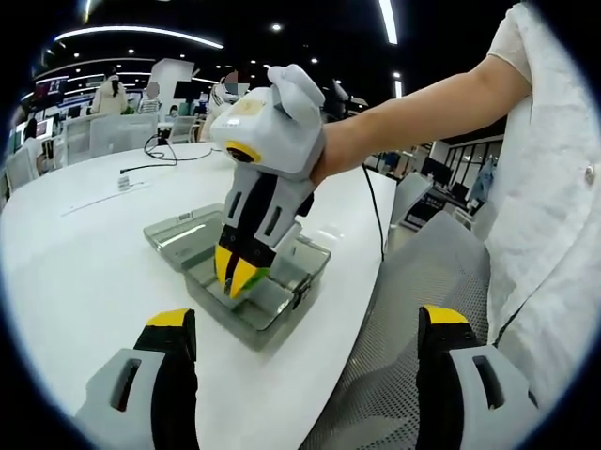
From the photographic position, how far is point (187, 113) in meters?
2.785

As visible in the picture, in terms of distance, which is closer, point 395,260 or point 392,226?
point 395,260

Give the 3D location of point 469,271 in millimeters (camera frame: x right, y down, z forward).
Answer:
(196, 56, 171)

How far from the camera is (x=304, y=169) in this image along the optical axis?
5.78 inches

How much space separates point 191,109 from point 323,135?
402.9 cm

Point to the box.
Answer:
[282, 301]

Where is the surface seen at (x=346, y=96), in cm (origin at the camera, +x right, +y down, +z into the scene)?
(47.4, -148.4, 190.7)

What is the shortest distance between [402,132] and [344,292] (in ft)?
0.754

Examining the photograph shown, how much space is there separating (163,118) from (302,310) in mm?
4567

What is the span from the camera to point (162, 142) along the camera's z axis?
6.574ft

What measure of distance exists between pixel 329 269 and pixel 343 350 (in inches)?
5.84

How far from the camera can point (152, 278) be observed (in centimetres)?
19.4

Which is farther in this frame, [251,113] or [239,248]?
[239,248]

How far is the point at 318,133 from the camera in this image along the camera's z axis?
0.142 meters

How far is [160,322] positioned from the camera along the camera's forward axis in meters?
0.069

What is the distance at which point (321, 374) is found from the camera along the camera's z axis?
6.21 inches

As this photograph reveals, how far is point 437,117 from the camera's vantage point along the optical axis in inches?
6.56

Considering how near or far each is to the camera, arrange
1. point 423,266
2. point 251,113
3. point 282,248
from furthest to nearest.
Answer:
point 423,266
point 282,248
point 251,113
